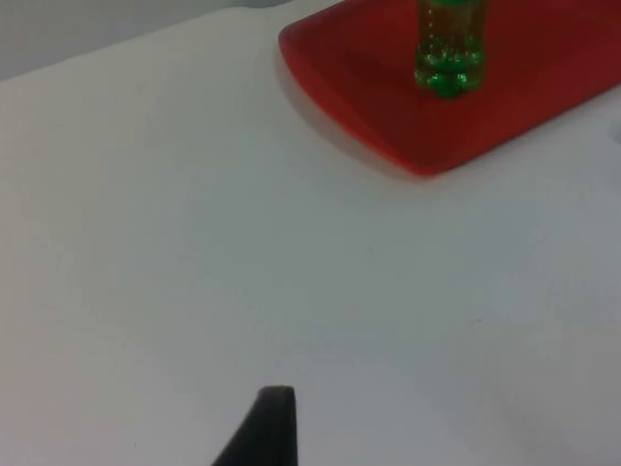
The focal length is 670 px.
Along the camera's viewing axis, pixel (160, 56) is 706 millimetres out.
The straight-line distance between pixel (515, 359) and pixel (512, 146) is 203 millimetres.
The z-distance from the camera to pixel (515, 359) is 434 millimetres.
The distance of pixel (160, 56) from pixel (472, 192) is about 365 millimetres.
